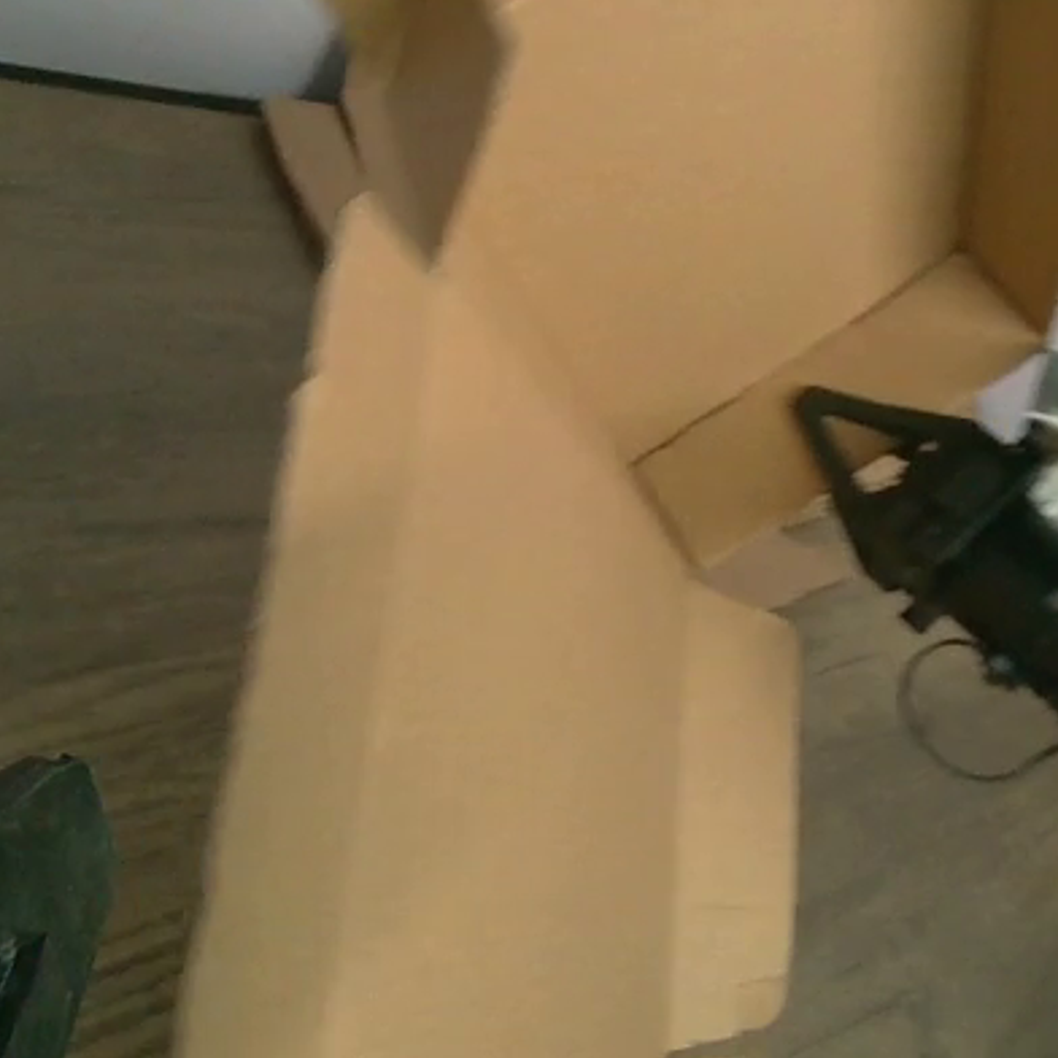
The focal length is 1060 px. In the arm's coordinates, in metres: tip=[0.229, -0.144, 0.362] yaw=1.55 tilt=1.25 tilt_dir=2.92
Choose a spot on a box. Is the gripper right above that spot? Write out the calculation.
Box: pixel (724, 114)
Going straight down, the gripper lands at: (270, 1033)
Gap right in the picture ~ 0.076 m
Gap up in the picture ~ 0.251 m
Picture right, in the arm's axes = (cos(yaw), sin(yaw)) = (cos(1.55), sin(1.55)) = (0.021, 1.000)
Picture up, in the arm's axes = (-sin(yaw), cos(yaw)) = (-1.000, 0.021)
Move = gap right * picture right + gap up * picture up = 0.076 * (0.021, 1.000) + 0.251 * (-1.000, 0.021) = (-0.249, 0.081) m
Target = tip + move = (0.229, -0.144) + (-0.249, 0.081) = (-0.020, -0.063) m
Length of the move = sqrt((-0.249)**2 + 0.081**2) = 0.262 m
Lined up (within 0.02 m)? 0.262 >= 0.02, so no
